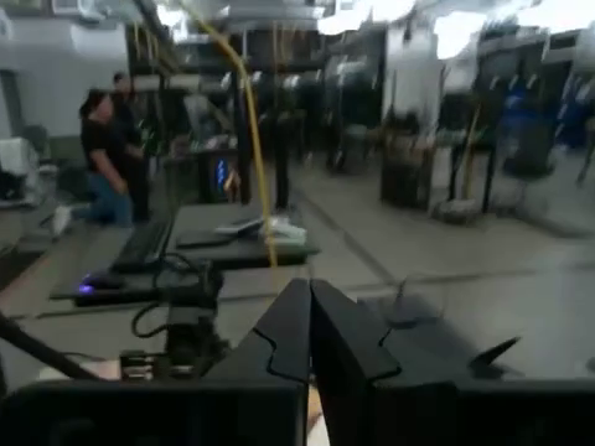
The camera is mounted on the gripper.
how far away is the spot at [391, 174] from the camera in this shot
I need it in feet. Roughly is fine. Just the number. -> 18
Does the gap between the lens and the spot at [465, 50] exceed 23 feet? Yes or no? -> no
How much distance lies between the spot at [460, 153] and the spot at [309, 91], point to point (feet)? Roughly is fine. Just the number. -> 7
